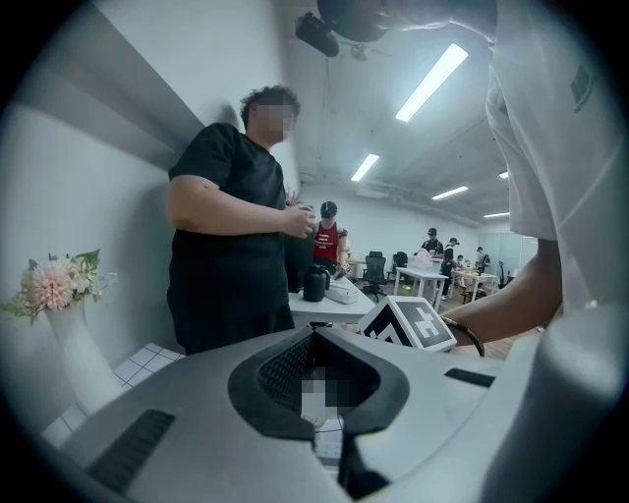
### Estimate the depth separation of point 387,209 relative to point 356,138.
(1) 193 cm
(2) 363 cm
(1)

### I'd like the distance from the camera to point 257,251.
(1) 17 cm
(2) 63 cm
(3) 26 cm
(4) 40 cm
(4)

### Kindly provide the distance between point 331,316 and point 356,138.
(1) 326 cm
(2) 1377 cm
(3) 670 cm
(1)

